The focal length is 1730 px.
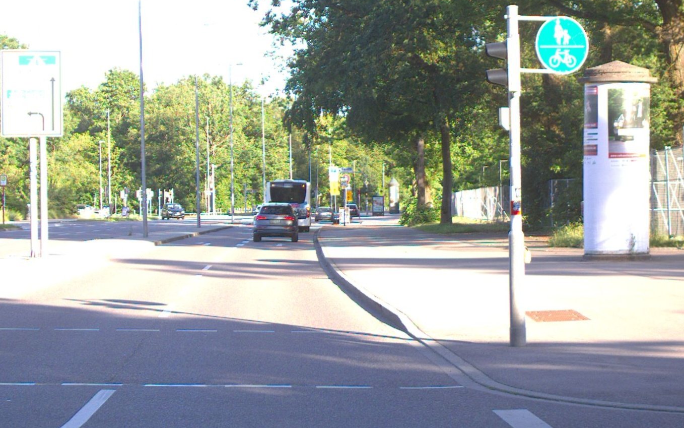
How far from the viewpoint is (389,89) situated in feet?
258

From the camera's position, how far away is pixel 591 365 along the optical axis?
15.7 metres

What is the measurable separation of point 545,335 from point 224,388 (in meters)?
6.19

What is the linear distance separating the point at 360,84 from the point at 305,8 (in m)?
5.47

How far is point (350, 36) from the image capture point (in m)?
74.0

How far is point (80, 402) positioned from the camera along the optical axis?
12.9 metres

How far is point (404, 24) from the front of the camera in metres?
69.8

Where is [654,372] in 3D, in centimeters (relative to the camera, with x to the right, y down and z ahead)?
(269, 136, 1497)

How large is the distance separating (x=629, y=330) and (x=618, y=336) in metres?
0.64

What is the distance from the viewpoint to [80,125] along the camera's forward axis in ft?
137

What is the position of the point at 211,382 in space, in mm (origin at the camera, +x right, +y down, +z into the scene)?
(-1102, 1418, 14578)

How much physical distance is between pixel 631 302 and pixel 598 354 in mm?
6572

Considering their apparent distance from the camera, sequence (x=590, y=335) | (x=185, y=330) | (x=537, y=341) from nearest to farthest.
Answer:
1. (x=537, y=341)
2. (x=590, y=335)
3. (x=185, y=330)

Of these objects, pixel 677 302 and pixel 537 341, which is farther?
pixel 677 302

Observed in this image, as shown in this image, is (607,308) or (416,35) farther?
(416,35)

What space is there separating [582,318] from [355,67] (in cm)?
5027

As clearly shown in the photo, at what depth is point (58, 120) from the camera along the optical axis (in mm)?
42188

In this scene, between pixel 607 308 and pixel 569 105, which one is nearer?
pixel 607 308

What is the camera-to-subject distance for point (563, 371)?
1537cm

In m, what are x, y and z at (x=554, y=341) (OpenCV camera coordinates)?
(2.29, 1.36, 18.61)

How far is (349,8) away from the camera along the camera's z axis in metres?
72.8

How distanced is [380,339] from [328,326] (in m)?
2.01

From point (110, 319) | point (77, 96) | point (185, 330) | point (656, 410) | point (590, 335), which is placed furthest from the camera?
point (77, 96)
